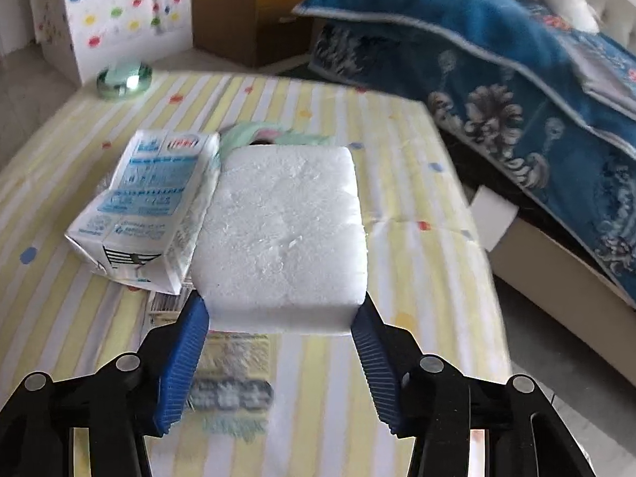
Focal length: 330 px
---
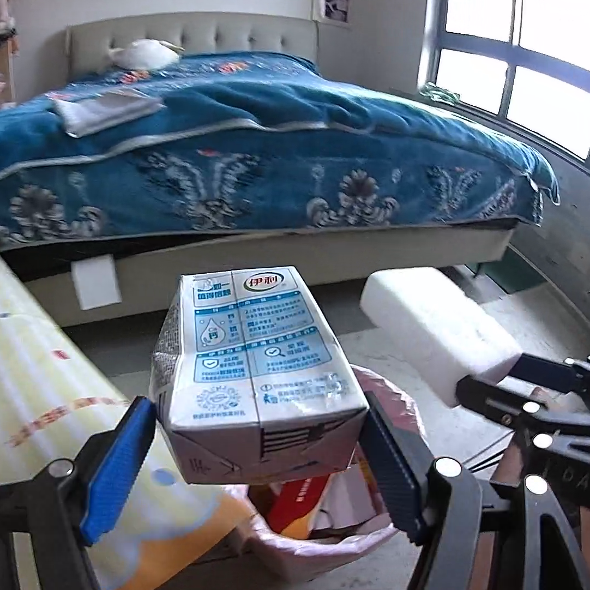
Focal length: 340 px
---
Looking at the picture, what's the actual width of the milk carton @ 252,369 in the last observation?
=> 0.077 m
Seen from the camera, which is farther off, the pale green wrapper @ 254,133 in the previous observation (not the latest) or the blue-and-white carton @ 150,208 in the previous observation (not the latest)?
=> the pale green wrapper
